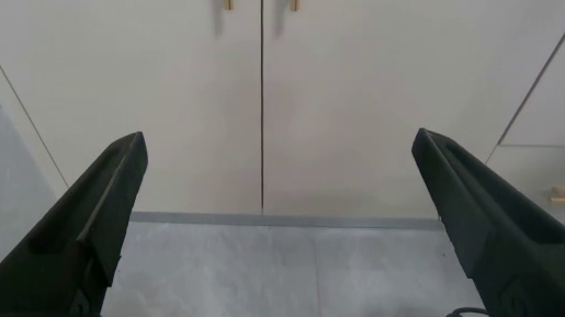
Depth of the cabinet doors at x=262, y=78 from the viewer? Measure in mm. Tell me briefly.
Its depth is about 521 millimetres.
What's the camera depth reading for pixel x=235, y=271? Measure in mm. Tell me briefly.
About 780 millimetres from the camera.
Are the camera and pixel x=23, y=88 separated by more than 300 millimetres? True or false?
True
distance camera pixel x=430, y=25
Measure in mm. Tell me briefly.
About 471 millimetres from the camera.
Which is farther away in this picture, pixel x=213, y=264 or pixel x=377, y=140? Tell me briefly.
Pixel x=213, y=264, it's more distant.
Distance from the cabinet doors at x=262, y=78 to pixel x=377, y=140? Measure in mm. Tell me briefly.
Close to 225 millimetres.
Let me check the distance from pixel x=235, y=271 to pixel x=213, y=264. Measure in mm. Tell me briefly.
It's about 52 millimetres.
